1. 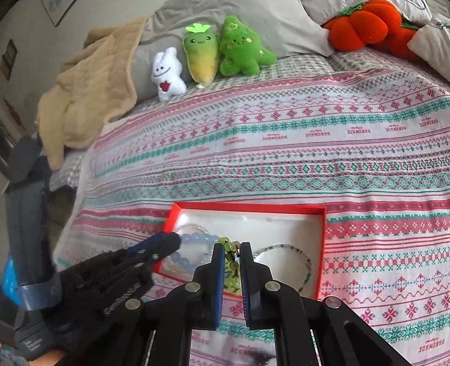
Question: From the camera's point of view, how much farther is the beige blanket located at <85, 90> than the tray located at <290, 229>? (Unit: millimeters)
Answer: 519 millimetres

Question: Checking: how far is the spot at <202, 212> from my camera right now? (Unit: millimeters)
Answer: 232 millimetres

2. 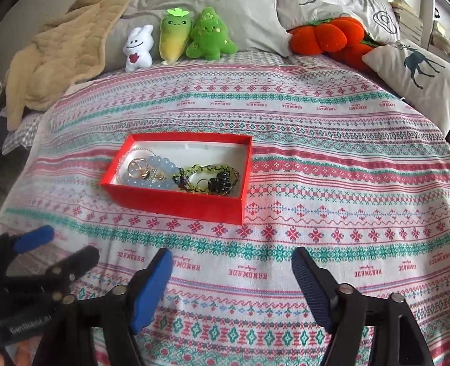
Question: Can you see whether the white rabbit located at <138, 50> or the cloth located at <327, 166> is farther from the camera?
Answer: the white rabbit

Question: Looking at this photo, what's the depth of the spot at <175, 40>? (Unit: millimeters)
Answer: 507 millimetres

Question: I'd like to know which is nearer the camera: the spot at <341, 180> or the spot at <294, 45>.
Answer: the spot at <341, 180>

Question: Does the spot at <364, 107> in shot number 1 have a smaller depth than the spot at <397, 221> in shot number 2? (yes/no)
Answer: no

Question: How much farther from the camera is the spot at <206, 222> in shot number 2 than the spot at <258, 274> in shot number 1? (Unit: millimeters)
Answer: 141 millimetres

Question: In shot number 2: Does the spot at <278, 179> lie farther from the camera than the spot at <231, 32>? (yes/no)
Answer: no

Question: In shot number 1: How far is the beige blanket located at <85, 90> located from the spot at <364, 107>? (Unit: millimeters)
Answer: 1072 millimetres

